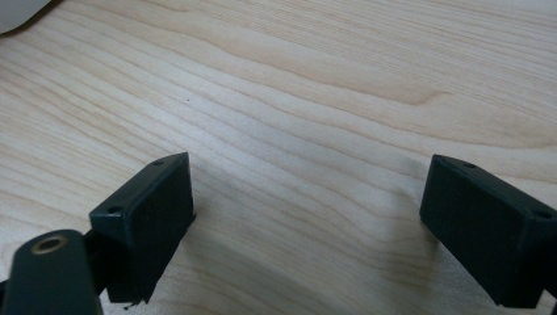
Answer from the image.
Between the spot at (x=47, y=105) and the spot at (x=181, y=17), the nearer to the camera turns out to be the spot at (x=47, y=105).
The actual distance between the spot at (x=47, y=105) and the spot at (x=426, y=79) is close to 7 inches.
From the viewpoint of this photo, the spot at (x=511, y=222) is 2 inches away.
